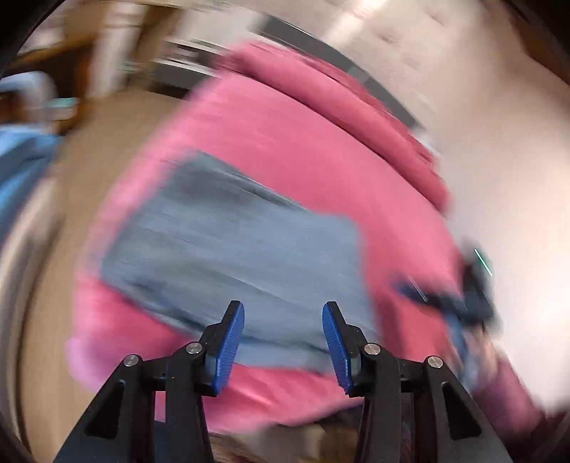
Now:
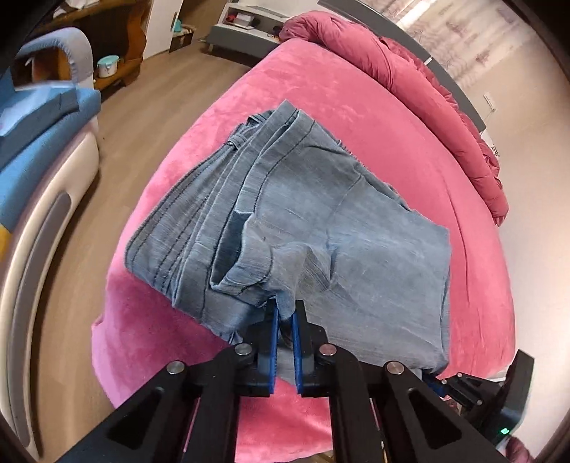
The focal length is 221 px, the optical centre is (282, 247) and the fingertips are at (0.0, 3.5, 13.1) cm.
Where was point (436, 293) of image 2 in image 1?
[348, 278]
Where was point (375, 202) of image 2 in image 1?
[275, 212]
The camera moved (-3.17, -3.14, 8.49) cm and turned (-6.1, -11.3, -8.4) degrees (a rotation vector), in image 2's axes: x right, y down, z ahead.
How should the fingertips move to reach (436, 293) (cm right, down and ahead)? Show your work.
In image 1: (348, 278)
Lens distortion: too large to triangulate
Estimated depth ≈ 21.4 cm
Right of the camera ≈ 18.6 cm
Down from the camera ≈ 5.6 cm
Offset = (right, down, depth) − fingertips = (18.6, 5.6, 21.4) − (0.0, 3.5, 13.1) = (18.6, 2.1, 8.3) cm
Would the fingertips close on that exact spot? no
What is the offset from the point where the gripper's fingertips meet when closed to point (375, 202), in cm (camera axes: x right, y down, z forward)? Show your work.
In image 1: (275, 212)
Lens distortion: too large to triangulate
Estimated depth ≈ 21.7 cm
Right of the camera ≈ 10.0 cm
Down from the camera ≈ -4.8 cm
Offset = (right, down, depth) − fingertips = (10.0, -4.8, 21.7) − (0.0, 3.5, 13.1) = (10.0, -8.3, 8.6) cm
Would the fingertips close on that exact spot? no
